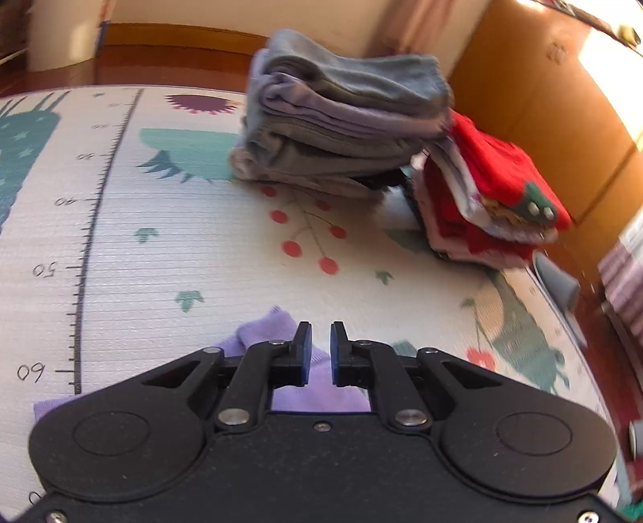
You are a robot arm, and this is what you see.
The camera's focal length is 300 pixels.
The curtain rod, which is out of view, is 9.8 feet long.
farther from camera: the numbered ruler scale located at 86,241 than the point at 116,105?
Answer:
no
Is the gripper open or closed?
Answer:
Slightly open
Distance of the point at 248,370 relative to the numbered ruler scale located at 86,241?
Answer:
261 mm
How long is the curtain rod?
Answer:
9.8 feet
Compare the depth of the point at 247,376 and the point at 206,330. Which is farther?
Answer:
the point at 206,330
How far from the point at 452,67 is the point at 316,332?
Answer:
1746 mm
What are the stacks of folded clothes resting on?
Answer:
A patterned play mat
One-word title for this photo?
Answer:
Laundry
